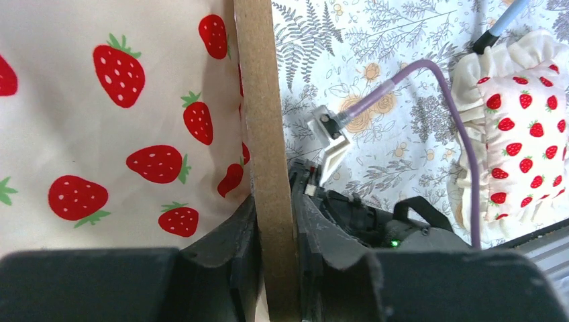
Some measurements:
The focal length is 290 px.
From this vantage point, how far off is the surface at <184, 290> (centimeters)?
That's 4.5 cm.

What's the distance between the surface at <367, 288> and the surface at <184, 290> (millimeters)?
28 mm

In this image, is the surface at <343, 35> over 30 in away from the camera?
No.

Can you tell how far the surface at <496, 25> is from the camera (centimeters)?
The depth is 34.4 cm.

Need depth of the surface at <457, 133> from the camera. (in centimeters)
Roughly 38.3 cm.

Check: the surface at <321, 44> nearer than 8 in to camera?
No.

